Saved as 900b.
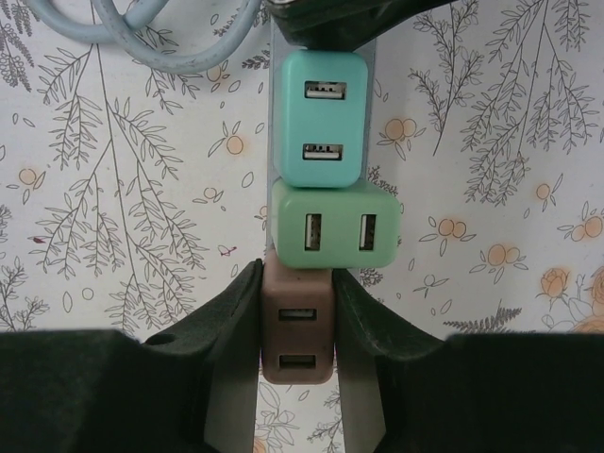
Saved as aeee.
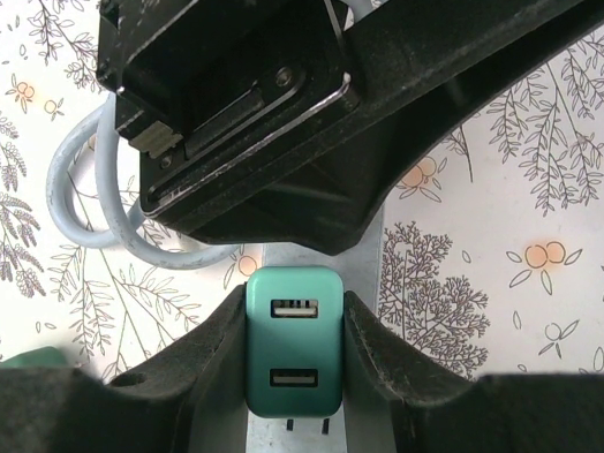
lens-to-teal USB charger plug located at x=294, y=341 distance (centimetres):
12
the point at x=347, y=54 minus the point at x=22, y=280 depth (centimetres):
-12
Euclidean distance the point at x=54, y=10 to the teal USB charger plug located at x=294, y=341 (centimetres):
20
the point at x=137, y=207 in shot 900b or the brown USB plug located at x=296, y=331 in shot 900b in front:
brown USB plug located at x=296, y=331 in shot 900b
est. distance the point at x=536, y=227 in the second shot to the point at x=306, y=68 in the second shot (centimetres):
15
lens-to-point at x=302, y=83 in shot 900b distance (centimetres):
11
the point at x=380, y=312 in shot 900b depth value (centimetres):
10
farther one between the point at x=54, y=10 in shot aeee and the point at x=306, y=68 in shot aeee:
point at x=54, y=10 in shot aeee
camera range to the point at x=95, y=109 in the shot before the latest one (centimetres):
17
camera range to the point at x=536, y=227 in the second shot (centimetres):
19
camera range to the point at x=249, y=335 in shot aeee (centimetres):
12
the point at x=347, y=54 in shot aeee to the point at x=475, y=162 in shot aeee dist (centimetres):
13
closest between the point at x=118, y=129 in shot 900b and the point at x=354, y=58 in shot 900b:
point at x=354, y=58 in shot 900b
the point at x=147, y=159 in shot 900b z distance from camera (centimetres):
18
